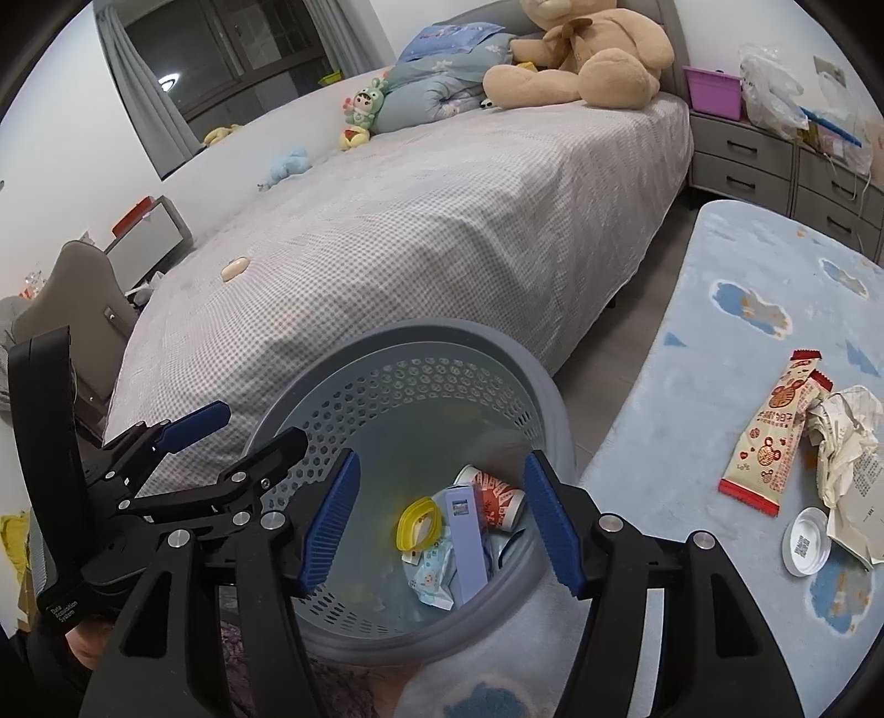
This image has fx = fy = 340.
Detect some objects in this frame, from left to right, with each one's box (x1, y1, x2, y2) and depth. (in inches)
- gray plastic basket: [245, 320, 575, 666]; 13.8 in
- light blue plastic packet: [409, 526, 454, 610]; 13.8 in
- purple box: [444, 484, 488, 604]; 12.8 in
- red beige snack wrapper: [455, 465, 524, 532]; 14.2 in

